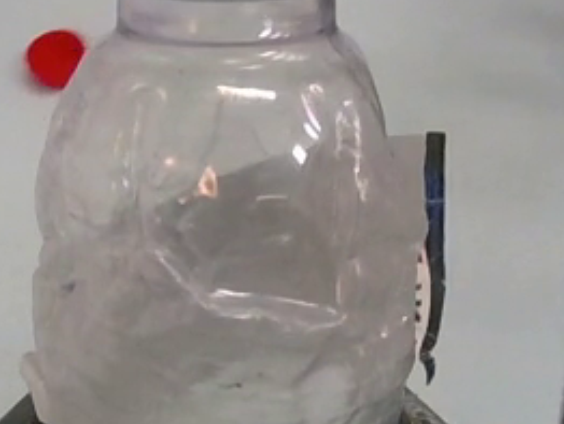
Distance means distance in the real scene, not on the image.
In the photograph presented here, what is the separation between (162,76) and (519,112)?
0.332m

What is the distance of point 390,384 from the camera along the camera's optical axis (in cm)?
10.4

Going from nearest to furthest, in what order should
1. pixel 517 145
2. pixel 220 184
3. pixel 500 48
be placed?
pixel 220 184
pixel 517 145
pixel 500 48

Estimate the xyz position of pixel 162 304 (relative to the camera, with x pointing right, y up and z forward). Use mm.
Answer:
(-13, -10, 93)

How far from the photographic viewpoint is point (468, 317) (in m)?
0.338

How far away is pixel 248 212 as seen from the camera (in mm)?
92

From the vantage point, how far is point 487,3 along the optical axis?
44.3 cm

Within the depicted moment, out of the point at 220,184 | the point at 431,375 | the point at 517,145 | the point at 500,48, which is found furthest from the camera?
the point at 500,48

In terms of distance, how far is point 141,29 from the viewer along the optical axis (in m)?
0.093

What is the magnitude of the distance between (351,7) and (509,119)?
10.7 centimetres

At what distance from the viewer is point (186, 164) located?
0.091m

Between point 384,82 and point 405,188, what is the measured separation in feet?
1.060

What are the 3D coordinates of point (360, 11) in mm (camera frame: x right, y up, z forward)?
(40, 102, 447)

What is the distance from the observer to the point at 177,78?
92 mm

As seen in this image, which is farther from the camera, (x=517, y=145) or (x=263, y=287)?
(x=517, y=145)

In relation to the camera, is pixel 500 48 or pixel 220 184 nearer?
pixel 220 184

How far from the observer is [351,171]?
0.096 m

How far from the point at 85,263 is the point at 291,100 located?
0.030 meters

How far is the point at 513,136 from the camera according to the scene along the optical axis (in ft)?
1.281

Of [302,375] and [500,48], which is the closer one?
[302,375]

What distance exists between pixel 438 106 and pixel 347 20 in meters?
0.074

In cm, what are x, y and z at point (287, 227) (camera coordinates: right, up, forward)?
(0.1, -0.2, 9.3)
